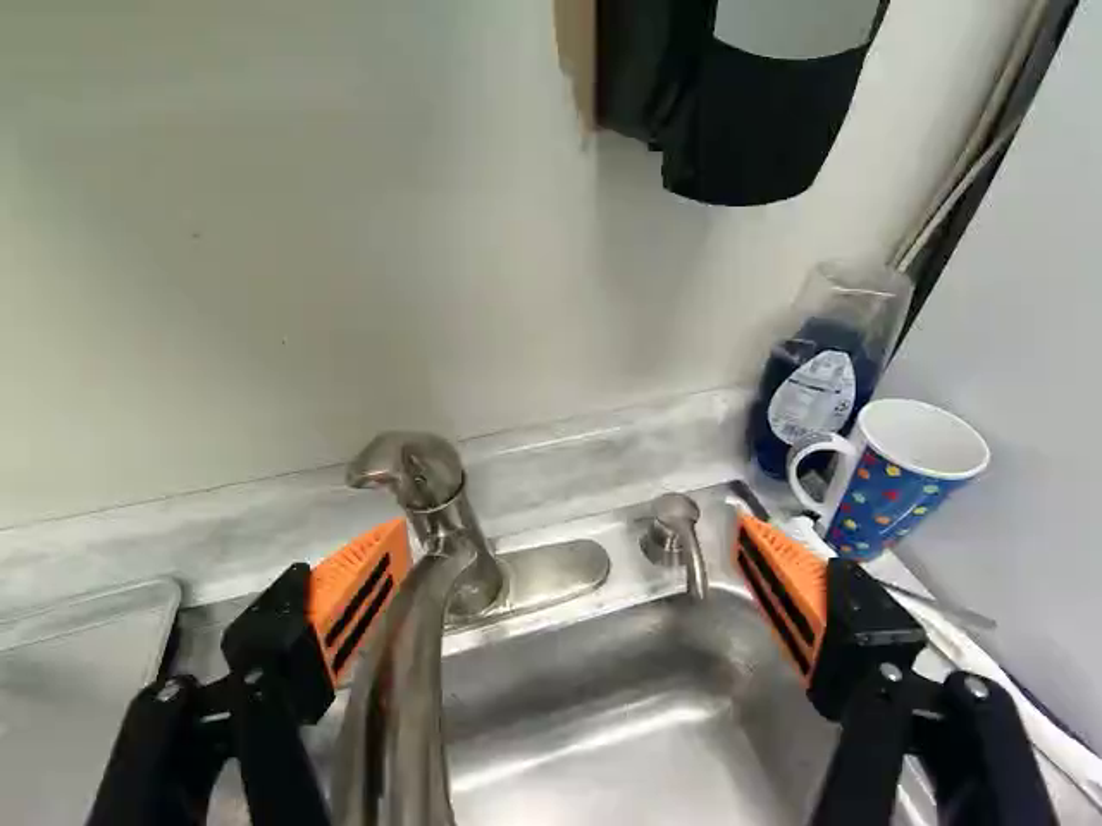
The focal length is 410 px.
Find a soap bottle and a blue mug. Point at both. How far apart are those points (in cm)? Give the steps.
Soap bottle: pixel (820, 374), depth ≈ 34.7 cm
Blue mug: pixel (908, 455), depth ≈ 32.0 cm
Offset across the image ≈ 8.6 cm
Depth offset = 34.7 - 32.0 = 2.7 cm
Total distance = sqrt(offset across the image^2 + depth offset^2) = sqrt(8.6^2 + 2.7^2) = 9.0 cm
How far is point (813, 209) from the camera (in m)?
0.326
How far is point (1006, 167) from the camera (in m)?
0.270
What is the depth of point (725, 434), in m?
0.453
